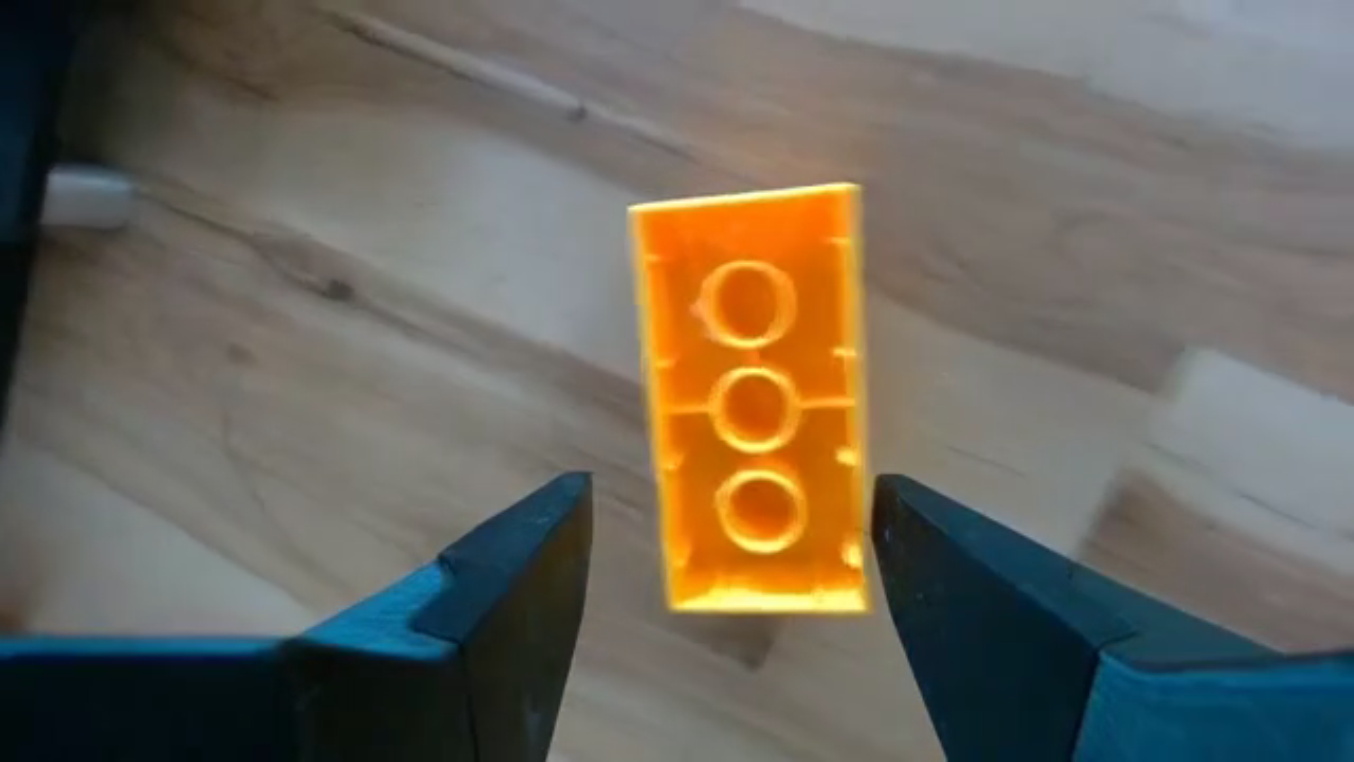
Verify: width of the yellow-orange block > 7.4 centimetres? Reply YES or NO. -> NO
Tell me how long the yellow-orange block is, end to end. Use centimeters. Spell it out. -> Six centimetres
